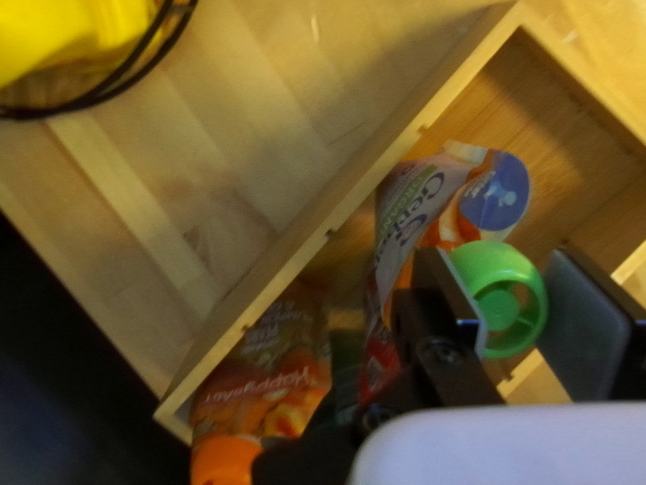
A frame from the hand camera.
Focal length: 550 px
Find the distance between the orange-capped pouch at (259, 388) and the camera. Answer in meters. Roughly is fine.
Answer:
0.27 m.
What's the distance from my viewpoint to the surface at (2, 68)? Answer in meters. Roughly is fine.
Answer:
0.19 m.
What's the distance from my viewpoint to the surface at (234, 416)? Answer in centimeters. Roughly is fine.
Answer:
25 cm.
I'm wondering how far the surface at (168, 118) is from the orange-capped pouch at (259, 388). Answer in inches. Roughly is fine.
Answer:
7 in.
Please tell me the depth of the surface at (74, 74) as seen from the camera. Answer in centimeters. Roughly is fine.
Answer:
30 cm.
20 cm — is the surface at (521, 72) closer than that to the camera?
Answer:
No.
